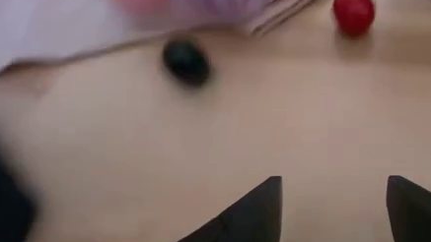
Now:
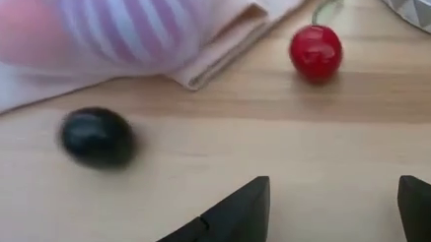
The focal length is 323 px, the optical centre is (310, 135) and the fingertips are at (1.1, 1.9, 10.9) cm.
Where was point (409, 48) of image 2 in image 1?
out of view
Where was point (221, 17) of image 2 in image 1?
out of view
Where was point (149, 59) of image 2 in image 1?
[226, 10]
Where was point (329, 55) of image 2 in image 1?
[364, 13]
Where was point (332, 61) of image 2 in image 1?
[366, 19]
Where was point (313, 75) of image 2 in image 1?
[349, 29]
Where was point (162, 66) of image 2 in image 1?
[234, 17]
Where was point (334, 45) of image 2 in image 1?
[368, 6]
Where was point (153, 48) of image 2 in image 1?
[231, 1]
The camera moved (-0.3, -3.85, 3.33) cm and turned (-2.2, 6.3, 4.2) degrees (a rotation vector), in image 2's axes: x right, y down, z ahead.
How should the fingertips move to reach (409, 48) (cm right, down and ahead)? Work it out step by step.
In image 1: out of view, so can't triangulate
Depth by eye ≈ 14.8 cm
Right of the camera = (x − centre x) × depth ÷ focal length = (409 − 310) × 14.8 ÷ 323 = 4.5 cm
Down from the camera = (y − centre y) × depth ÷ focal length = (48 − 135) × 14.8 ÷ 323 = -4.0 cm
From the fingertips = (right, down, depth) − fingertips = (4.5, -4.0, 14.8) − (1.1, 1.9, 10.9) = (3.4, -5.9, 3.9) cm
If I closed now, would that point be between the fingertips? no
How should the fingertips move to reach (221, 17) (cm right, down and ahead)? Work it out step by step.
In image 1: out of view, so can't triangulate
Depth by eye ≈ 15.0 cm
Right of the camera = (x − centre x) × depth ÷ focal length = (221 − 310) × 15.0 ÷ 323 = -4.1 cm
Down from the camera = (y − centre y) × depth ÷ focal length = (17 − 135) × 15.0 ÷ 323 = -5.5 cm
From the fingertips = (right, down, depth) − fingertips = (-4.1, -5.5, 15.0) − (1.1, 1.9, 10.9) = (-5.2, -7.4, 4.1) cm
If I closed now, would that point be between the fingertips? no
